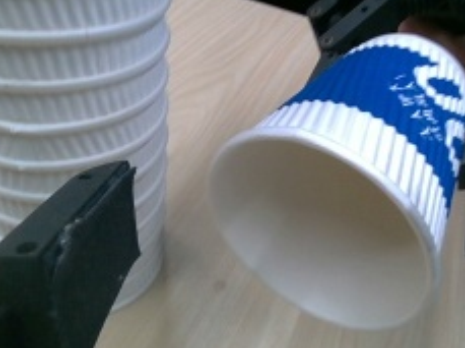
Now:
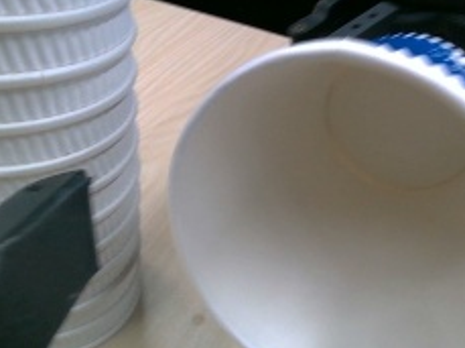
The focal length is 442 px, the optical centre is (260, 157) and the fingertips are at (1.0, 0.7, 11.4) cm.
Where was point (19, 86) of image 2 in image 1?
[63, 43]
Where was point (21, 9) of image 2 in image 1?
out of view
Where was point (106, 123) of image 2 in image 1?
[142, 84]
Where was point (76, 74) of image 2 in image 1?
[117, 33]
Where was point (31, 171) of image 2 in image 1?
[71, 129]
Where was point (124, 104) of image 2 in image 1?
[158, 68]
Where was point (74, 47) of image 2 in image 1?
[116, 6]
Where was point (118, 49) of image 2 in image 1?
[156, 12]
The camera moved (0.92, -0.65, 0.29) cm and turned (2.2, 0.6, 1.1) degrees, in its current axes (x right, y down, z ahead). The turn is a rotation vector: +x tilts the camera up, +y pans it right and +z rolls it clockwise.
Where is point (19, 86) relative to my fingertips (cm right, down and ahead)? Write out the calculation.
In image 1: (63, 43)
Lens distortion: small
With the camera's turn undone = (63, 43) rotated by (-2.2, -0.6, -1.1) degrees = (57, 64)
Shift in x = 57 - 19 = 38 px
Pixels from centre = 57 - 260 = -203 px
Depth = (focal length * move right - pixels from centre * move ahead) / shift = (442 * 0.92 - (-203) * 0.29) / 38 = (406.64 - (-58.87)) / 38 = 465.51 / 38 = 12.3 cm
Right of the camera = (x - centre x) * depth / focal length = (19 - 260) * 12.3 / 442 = -6.7 cm
Down from the camera = (y - centre y) * depth / focal length = (86 - 157) * 12.3 / 442 = -2.0 cm
Offset = (right, down, depth) - fingertips = (-6.7, -2.0, 12.3) - (1.0, 0.7, 11.4) = (-7.7, -2.7, 0.9) cm
Between the fingers? no
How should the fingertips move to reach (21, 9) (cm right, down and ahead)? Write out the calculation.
In image 1: out of view, so can't triangulate
Depth by eye ≈ 10.9 cm
Right of the camera = (x - centre x) * depth / focal length = (21 - 260) * 10.9 / 442 = -5.9 cm
Down from the camera = (y - centre y) * depth / focal length = (9 - 157) * 10.9 / 442 = -3.6 cm
Offset = (right, down, depth) - fingertips = (-5.9, -3.6, 10.9) - (1.0, 0.7, 11.4) = (-6.9, -4.3, -0.5) cm
Between the fingers? no
